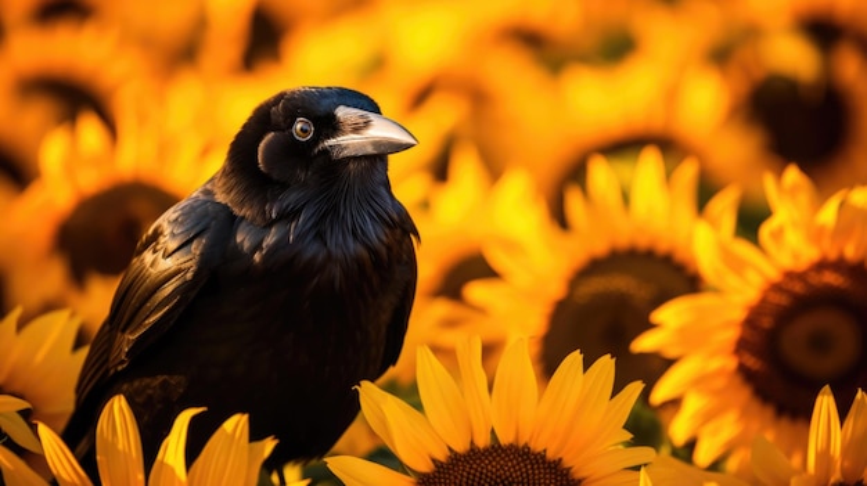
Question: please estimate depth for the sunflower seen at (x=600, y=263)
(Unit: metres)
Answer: It's 1.56 metres away.

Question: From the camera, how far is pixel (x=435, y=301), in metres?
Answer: About 1.59 metres.

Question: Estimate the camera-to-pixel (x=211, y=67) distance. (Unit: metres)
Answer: Roughly 1.72 metres from the viewpoint.

